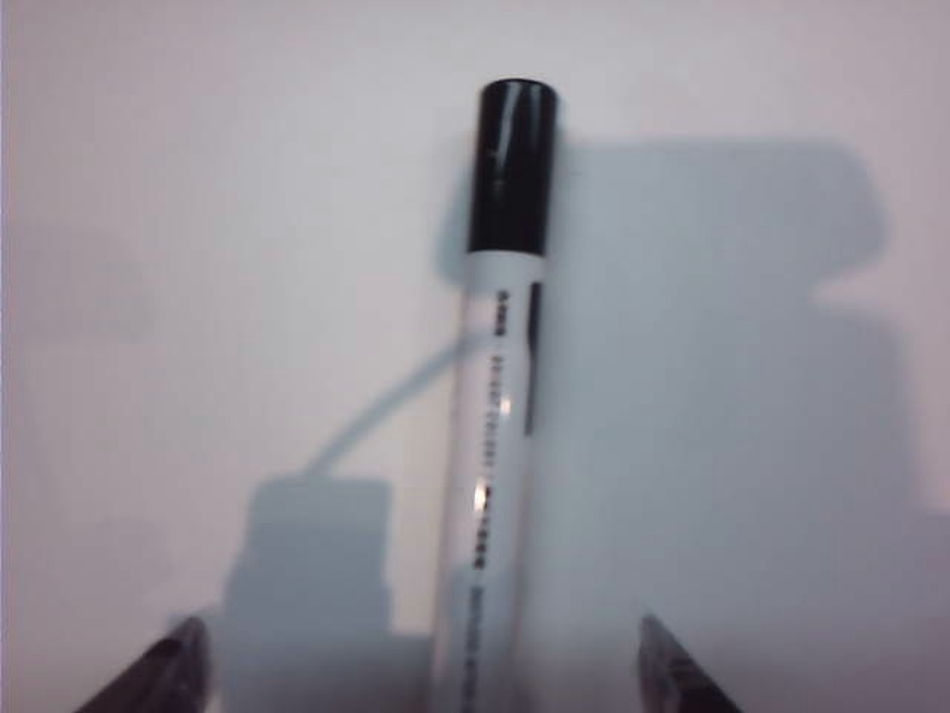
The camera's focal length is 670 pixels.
Input: To get my fingers lined up with the marker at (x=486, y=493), which way and how far do I move sideways, in meters?
Output: right 0.009 m
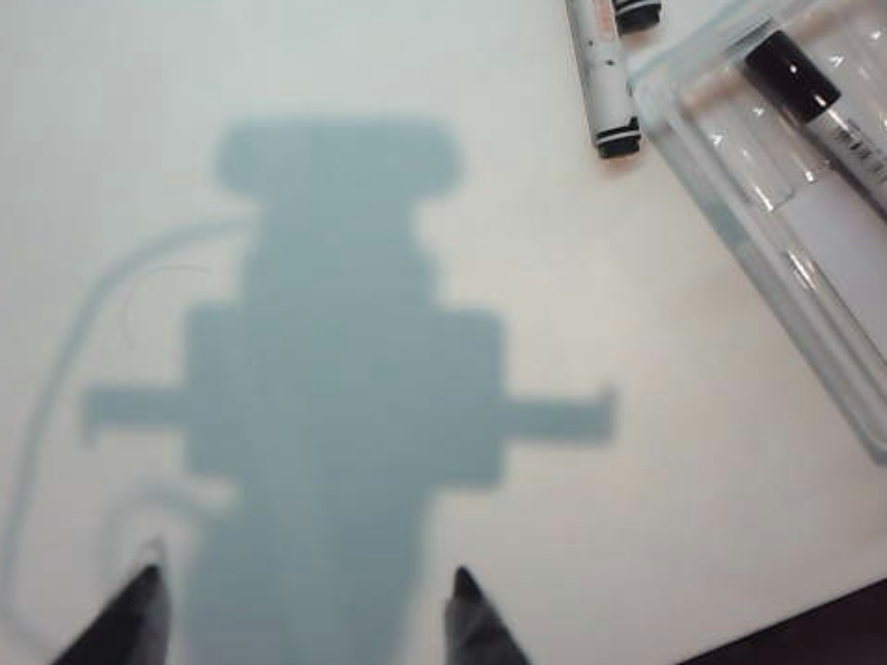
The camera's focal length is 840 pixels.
Input: To get my fingers lined up with the marker at (x=617, y=129), which way and how far do I move sideways, in meters?
Output: right 0.089 m
